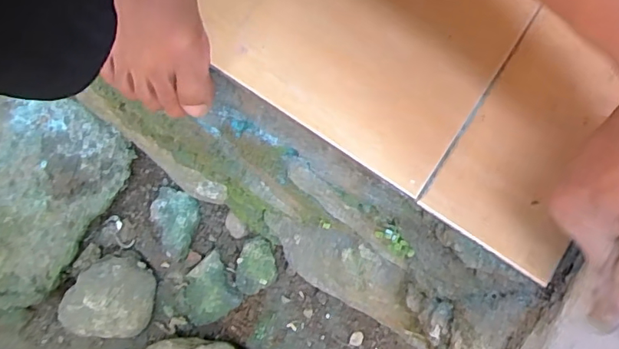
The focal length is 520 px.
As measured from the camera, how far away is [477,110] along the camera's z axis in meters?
0.41

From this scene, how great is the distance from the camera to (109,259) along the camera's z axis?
0.74 metres

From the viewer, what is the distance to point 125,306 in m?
0.74

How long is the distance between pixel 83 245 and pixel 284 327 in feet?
1.07

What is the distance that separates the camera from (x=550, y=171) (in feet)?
1.32

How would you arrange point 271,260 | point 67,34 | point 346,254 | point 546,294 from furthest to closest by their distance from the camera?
1. point 271,260
2. point 346,254
3. point 546,294
4. point 67,34

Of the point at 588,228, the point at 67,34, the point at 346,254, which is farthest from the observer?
the point at 346,254

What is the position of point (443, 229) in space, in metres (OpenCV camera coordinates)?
(0.104, 0.043, 0.406)

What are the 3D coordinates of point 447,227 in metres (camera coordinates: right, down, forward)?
(0.106, 0.041, 0.401)

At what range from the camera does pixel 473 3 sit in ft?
1.44

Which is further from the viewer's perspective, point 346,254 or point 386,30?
point 346,254

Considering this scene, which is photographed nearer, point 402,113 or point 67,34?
point 67,34

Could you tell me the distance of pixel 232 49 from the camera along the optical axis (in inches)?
16.15

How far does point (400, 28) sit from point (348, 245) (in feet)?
0.85

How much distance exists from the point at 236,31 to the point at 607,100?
0.974ft

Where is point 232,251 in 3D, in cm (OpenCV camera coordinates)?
(-11.8, 11.8, 80.1)

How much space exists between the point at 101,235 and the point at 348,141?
546 mm

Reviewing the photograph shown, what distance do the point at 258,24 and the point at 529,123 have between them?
0.751ft

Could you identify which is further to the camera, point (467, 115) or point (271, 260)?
point (271, 260)

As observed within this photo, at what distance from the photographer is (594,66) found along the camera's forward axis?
42.1 centimetres

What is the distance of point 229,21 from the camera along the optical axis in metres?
0.41

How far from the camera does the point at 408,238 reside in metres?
0.45

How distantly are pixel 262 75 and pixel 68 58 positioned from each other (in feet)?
0.62
